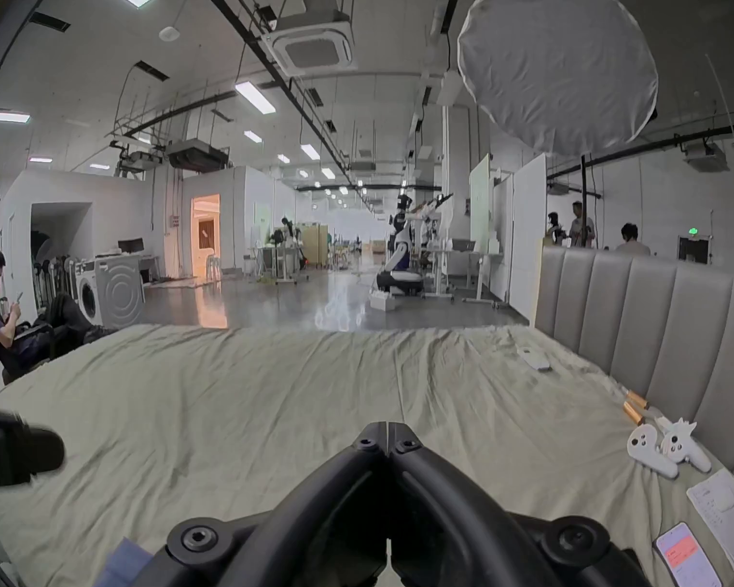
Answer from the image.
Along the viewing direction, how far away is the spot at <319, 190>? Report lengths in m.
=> roughly 7.348 m
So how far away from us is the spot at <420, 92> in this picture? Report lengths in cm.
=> roughly 506.6 cm
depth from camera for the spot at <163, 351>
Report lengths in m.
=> roughly 0.800 m
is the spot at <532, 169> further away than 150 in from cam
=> no
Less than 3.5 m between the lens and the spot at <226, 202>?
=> no
